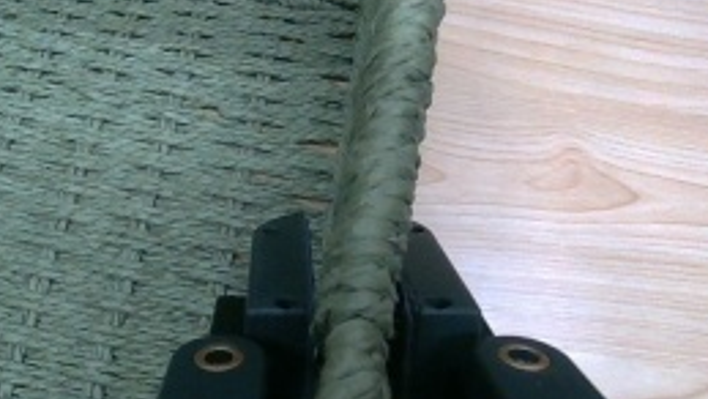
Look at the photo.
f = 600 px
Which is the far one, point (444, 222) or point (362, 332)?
point (444, 222)
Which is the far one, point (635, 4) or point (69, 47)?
point (635, 4)
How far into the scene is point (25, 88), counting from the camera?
0.19m
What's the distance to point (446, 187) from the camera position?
0.20m
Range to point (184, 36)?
0.22m
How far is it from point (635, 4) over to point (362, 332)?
0.24m
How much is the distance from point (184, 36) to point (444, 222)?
0.11m
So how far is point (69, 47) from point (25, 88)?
0.02m
